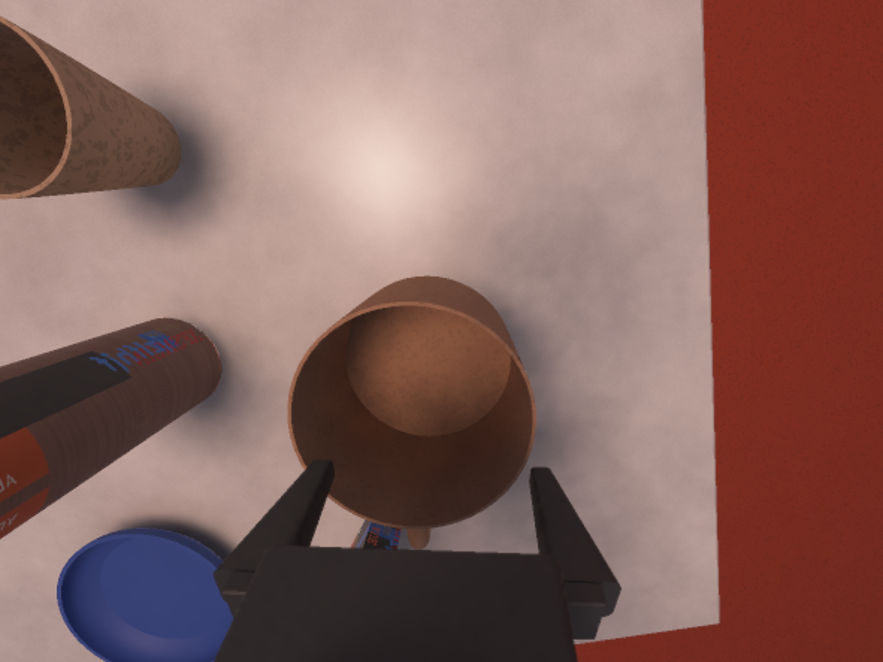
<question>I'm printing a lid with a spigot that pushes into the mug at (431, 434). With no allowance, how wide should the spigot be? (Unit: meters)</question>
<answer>0.10</answer>
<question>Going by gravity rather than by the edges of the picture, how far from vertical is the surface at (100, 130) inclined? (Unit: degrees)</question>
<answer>8</answer>
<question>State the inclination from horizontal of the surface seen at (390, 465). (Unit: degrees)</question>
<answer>90</answer>
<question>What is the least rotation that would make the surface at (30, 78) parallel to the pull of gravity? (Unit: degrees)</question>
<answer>8</answer>
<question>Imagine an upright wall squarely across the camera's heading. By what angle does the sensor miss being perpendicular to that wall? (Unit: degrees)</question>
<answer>15</answer>
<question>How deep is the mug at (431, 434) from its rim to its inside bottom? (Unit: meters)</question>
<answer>0.08</answer>
